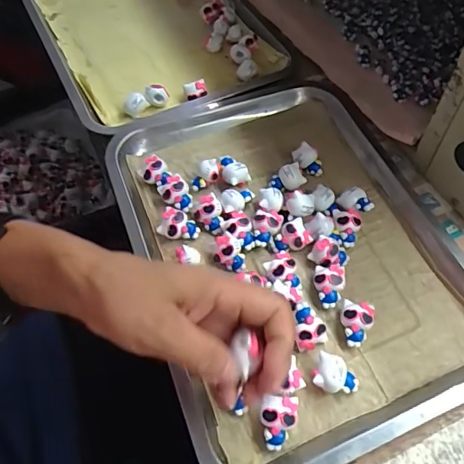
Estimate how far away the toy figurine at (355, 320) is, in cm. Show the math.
Endpoints: (350, 300), (350, 347)
Actual size ~ 3.8 cm
Size in pixels = 347 - 300 = 47 px
Focal length ~ 470 px
Distance from the camera = focal length * actual size / size in pixels = 470 * 3.8 / 47 = 38.0 cm
